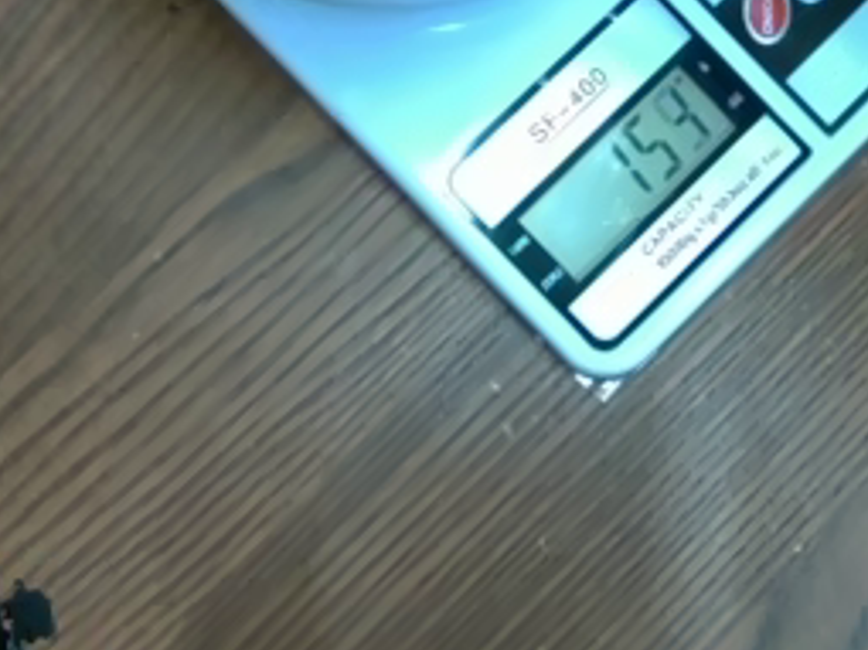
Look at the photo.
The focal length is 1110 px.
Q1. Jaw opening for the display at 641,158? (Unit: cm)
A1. 2 centimeters

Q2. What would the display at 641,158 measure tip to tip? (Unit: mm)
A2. 52 millimeters

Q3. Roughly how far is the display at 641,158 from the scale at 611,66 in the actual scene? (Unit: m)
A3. 0.02 meters

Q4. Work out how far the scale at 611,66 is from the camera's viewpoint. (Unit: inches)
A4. 10 inches

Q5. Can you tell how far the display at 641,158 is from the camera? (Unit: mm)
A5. 254 millimeters

